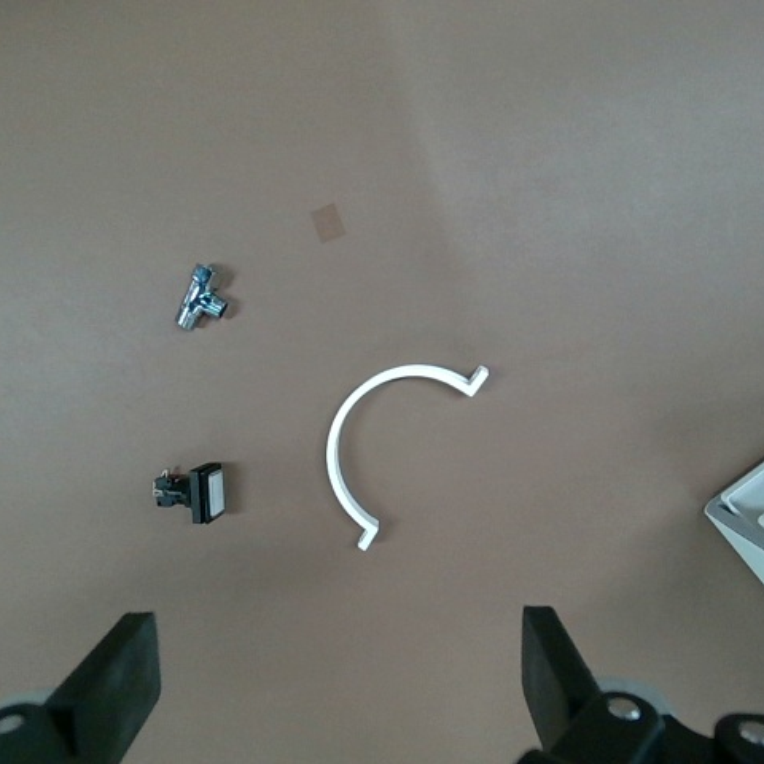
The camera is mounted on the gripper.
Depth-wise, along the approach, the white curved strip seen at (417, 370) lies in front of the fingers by 39.3 centimeters.
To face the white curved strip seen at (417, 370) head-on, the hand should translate 4.1 centimeters to the right and 4.5 centimeters up.
